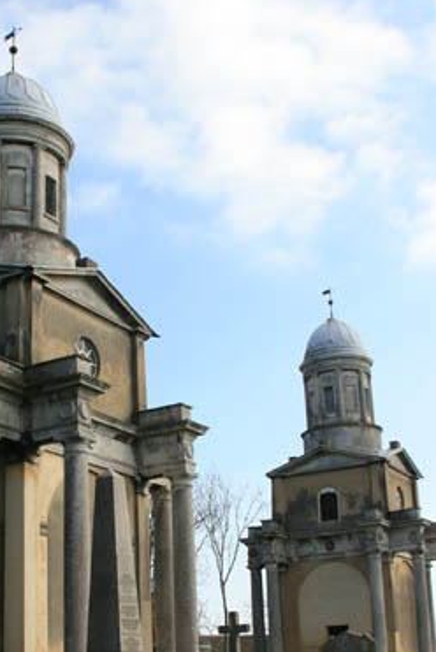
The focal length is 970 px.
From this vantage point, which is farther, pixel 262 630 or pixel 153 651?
pixel 262 630

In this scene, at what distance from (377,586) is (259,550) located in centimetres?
492

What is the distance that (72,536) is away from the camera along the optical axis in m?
18.8

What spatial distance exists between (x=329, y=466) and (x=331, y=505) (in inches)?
61.1

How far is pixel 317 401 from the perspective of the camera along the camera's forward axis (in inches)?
1704

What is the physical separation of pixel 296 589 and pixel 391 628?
4159 mm

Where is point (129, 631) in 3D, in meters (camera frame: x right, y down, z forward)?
(-1.18, 4.08, 12.65)

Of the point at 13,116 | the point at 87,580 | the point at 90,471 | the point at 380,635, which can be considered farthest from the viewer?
the point at 380,635

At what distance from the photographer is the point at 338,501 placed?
38.7 meters

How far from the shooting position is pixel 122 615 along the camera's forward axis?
12.6m

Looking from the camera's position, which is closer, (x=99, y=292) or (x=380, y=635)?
(x=99, y=292)

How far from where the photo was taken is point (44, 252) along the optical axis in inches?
984

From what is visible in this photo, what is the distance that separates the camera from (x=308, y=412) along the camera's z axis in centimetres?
4358

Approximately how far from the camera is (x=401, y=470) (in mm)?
40641

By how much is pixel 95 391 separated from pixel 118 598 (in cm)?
820

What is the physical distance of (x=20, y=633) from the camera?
1924 cm

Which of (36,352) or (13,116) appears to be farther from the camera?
(13,116)

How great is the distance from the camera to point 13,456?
20.5 m

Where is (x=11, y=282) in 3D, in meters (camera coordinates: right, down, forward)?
(-4.71, -1.00, 22.17)

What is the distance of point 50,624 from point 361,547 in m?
19.5

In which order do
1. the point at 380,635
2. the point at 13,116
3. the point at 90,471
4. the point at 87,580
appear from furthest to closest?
the point at 380,635 → the point at 13,116 → the point at 90,471 → the point at 87,580

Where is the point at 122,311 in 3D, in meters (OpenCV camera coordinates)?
(-2.49, -0.36, 25.36)

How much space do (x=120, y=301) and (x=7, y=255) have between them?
121 inches
